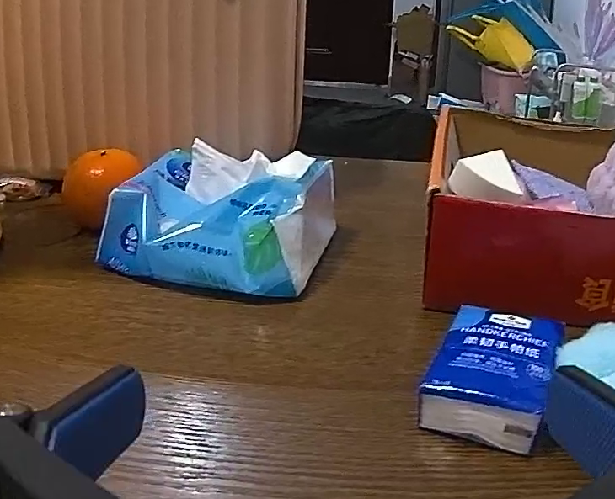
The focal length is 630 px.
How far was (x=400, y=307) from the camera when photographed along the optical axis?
357 mm

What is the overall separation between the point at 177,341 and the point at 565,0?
2774mm

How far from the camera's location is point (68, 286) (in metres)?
0.366

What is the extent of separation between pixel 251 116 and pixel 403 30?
4104 millimetres

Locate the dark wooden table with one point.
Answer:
(267, 379)

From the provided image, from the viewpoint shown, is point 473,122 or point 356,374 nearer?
point 356,374

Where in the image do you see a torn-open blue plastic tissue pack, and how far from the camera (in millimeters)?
[216,224], 356 millimeters

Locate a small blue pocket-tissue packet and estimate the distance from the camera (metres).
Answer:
[490, 379], 0.250 metres

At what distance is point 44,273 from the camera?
1.243ft

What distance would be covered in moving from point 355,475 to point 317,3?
15.450 ft

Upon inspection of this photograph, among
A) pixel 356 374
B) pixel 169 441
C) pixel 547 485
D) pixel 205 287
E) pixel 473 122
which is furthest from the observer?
pixel 473 122

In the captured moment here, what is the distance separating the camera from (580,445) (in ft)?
0.388

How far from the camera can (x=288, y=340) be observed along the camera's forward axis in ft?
1.066

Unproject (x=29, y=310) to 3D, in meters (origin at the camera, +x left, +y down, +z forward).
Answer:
(0.161, 0.036, 0.338)

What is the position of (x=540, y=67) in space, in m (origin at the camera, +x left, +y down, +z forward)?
(-0.851, -0.665, 2.135)

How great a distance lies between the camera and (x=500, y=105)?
2.594 meters

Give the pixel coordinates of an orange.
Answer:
(100, 186)

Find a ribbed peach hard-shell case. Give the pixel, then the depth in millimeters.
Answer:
(141, 26), 438 millimeters

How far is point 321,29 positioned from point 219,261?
15.008 feet

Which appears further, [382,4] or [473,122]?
[382,4]

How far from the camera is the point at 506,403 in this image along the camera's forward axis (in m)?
0.239

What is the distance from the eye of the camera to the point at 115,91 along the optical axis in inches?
18.11
